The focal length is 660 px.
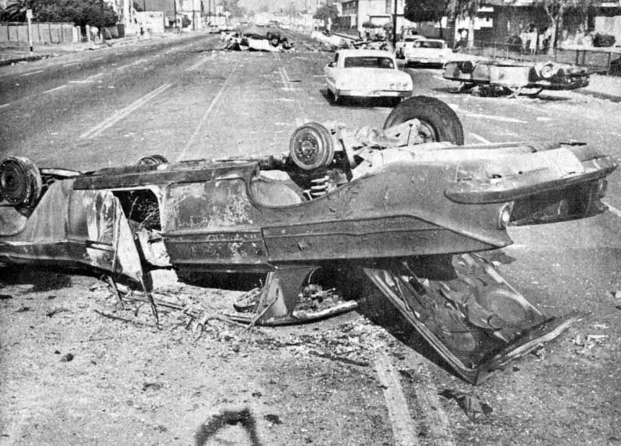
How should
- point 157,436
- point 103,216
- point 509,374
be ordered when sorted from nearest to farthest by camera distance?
point 157,436, point 509,374, point 103,216

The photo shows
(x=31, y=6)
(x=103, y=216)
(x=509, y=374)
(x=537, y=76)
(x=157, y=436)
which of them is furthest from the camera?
(x=31, y=6)

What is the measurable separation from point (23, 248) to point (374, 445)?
3587 mm

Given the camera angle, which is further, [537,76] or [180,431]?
[537,76]

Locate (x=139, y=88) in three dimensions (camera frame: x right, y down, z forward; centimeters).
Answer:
(-596, -469, 2283)

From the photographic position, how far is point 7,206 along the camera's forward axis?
5734 millimetres

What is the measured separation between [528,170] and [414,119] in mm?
1962

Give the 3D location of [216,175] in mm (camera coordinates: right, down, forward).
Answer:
(-668, -339, 4688)

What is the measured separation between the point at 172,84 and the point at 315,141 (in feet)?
66.9

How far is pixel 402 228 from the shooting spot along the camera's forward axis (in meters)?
4.02

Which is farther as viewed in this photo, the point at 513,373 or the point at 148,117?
the point at 148,117

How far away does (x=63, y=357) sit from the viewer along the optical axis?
4301mm

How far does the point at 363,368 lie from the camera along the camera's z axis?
4098 millimetres

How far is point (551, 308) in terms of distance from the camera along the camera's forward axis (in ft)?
16.6

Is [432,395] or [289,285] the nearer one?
[432,395]

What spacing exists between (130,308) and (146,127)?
9767 mm

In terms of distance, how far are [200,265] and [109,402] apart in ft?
4.55

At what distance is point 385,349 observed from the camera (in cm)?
436

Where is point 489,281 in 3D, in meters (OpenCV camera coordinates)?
(1.34, 0.44, 4.88)

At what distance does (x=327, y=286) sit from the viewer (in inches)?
213

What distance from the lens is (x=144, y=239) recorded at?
530 cm

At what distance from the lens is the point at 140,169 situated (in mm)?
5051

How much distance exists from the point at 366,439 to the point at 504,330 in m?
1.50
